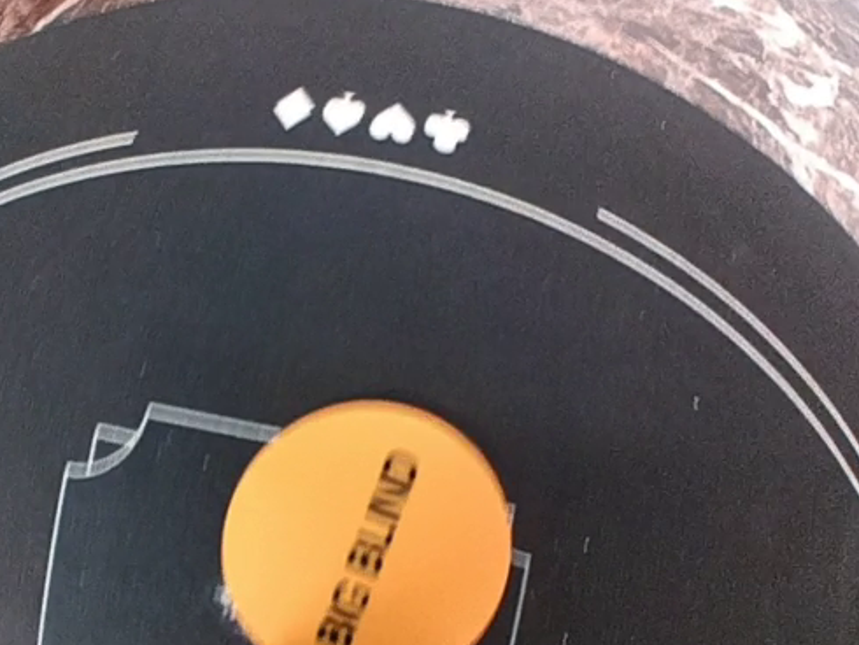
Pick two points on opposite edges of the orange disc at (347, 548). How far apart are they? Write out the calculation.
Real size ≈ 4.9 cm
Opposite edges: (223, 548), (511, 548)
Size in pixels = 511 − 223 = 288 px
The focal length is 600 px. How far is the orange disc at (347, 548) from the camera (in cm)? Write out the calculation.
Distance = focal length × real size / size in pixels = 600 × 4.9 / 288 = 10.2 cm
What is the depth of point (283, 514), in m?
0.098
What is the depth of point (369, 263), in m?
0.111
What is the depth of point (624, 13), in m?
0.126
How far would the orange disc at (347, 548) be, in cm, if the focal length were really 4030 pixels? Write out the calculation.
Distance = focal length × real size / size in pixels = 4030 × 4.9 / 288 = 68.6 cm
